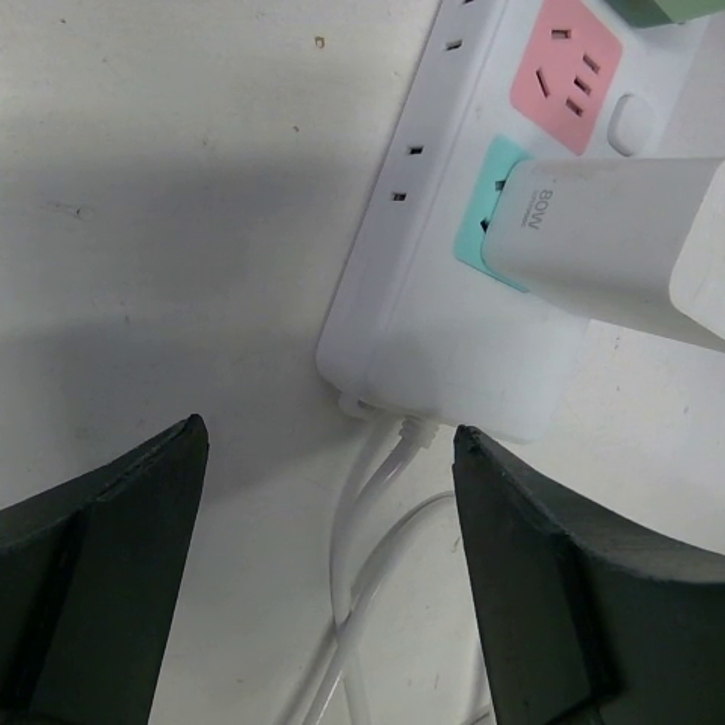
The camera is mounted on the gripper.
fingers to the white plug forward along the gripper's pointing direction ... 1.2 cm.
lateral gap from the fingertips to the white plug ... Right 7.0 cm.
